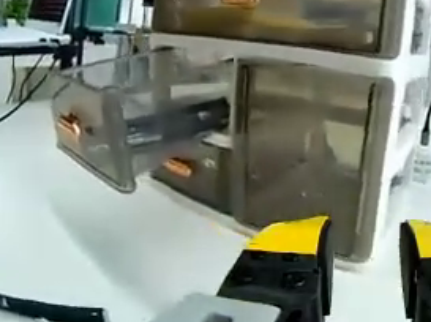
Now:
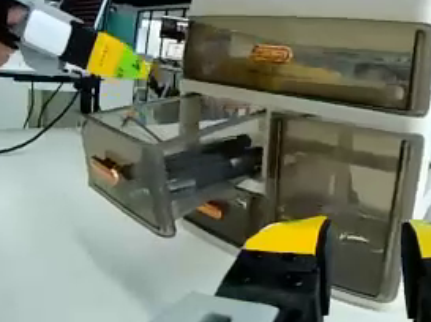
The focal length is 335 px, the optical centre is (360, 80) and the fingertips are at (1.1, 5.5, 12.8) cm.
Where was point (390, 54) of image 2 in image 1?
out of view
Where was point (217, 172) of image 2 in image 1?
[185, 128]
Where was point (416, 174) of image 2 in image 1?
[386, 120]
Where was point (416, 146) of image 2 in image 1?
[385, 90]
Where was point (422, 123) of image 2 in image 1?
[392, 66]
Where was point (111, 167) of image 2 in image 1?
[73, 122]
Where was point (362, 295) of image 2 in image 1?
[338, 257]
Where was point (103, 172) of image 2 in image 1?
[67, 130]
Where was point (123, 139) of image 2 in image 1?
[84, 90]
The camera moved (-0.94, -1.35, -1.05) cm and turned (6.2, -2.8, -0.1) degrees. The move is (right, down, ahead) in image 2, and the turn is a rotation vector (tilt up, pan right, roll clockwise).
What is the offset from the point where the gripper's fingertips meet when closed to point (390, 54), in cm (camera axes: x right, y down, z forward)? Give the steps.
Same point in image 1: out of view, so can't triangulate
Depth by eye ≈ 21.1 cm
Right of the camera = (x - centre x) · depth / focal length = (390 - 360) · 21.1 / 335 = 1.9 cm
Down from the camera = (y - centre y) · depth / focal length = (54 - 80) · 21.1 / 335 = -1.6 cm
From the fingertips = (right, down, depth) - fingertips = (1.9, -1.6, 21.1) - (1.1, 5.5, 12.8) = (0.8, -7.1, 8.3) cm
Would the fingertips close on that exact spot? no
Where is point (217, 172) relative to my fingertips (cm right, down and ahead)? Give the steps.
Same point in image 1: (185, 128)
Lens distortion: too large to triangulate
Depth by eye ≈ 21.1 cm
Right of the camera ≈ -10.0 cm
Down from the camera ≈ 6.5 cm
From the fingertips = (right, down, depth) - fingertips = (-10.0, 6.5, 21.1) - (1.1, 5.5, 12.8) = (-11.1, 1.0, 8.3) cm
Would the fingertips close on that exact spot? no
